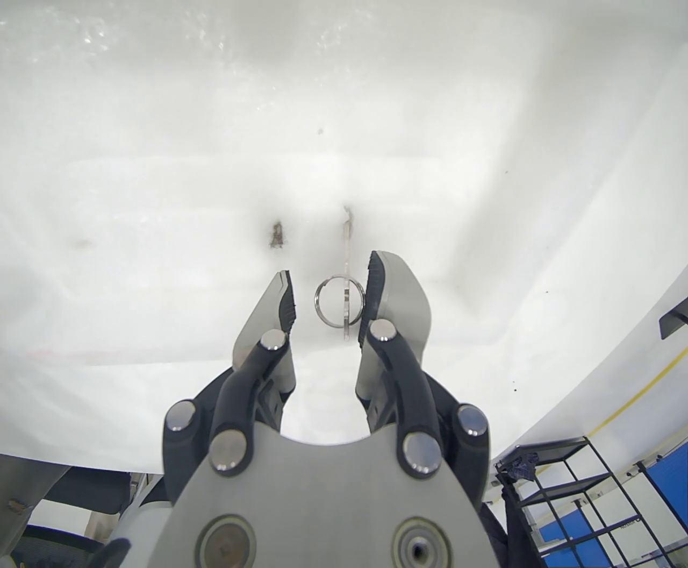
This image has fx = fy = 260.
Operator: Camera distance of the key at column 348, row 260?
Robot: around 6.4 in
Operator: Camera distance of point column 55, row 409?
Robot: around 9.4 in
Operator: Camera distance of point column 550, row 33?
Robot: around 4.0 in
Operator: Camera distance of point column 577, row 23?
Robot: around 3.9 in
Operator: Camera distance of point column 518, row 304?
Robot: around 7.7 in
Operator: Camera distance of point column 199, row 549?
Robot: around 1.8 in
